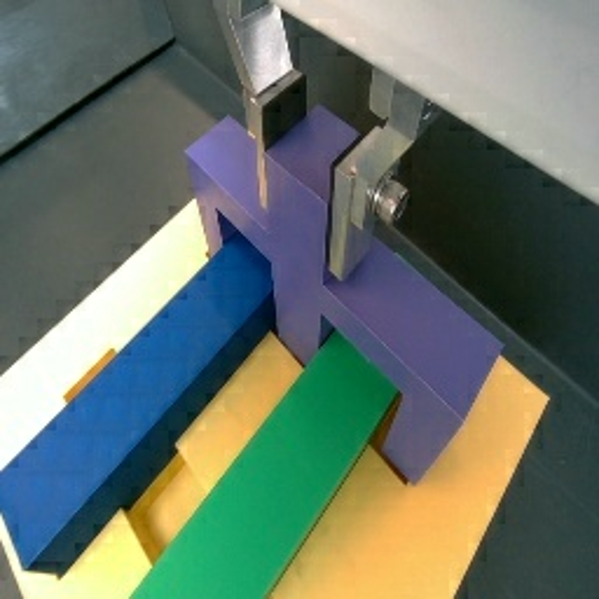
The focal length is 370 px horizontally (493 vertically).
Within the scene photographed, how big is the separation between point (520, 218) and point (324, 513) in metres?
0.187

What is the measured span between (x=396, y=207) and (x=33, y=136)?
1.365ft

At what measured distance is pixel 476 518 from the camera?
172mm

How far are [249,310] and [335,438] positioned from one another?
0.066 meters

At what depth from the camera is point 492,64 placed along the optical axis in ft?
0.208

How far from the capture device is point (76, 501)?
0.509ft

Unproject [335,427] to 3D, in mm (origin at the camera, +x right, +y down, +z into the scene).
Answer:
(19, 44, 166)

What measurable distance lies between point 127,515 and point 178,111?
0.313 m

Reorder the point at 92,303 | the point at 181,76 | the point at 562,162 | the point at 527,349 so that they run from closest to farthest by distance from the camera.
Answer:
the point at 562,162, the point at 92,303, the point at 527,349, the point at 181,76

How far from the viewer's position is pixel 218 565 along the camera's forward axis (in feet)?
0.475

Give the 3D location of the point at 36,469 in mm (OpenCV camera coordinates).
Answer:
(-114, 57, 161)

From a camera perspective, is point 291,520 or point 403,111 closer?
point 403,111

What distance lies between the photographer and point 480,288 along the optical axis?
0.277m

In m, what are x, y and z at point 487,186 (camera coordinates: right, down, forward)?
(0.131, -0.057, 0.243)

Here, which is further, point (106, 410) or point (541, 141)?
point (106, 410)

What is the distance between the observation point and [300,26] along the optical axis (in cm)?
29.9

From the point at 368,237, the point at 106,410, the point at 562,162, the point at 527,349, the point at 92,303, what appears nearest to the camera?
the point at 562,162

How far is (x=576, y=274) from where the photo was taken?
0.735 ft

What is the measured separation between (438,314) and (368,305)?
1.06 inches

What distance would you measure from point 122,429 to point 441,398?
5.41 inches

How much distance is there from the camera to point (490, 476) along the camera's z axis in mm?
179

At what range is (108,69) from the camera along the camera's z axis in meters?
0.404

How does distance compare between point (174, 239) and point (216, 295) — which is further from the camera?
point (174, 239)
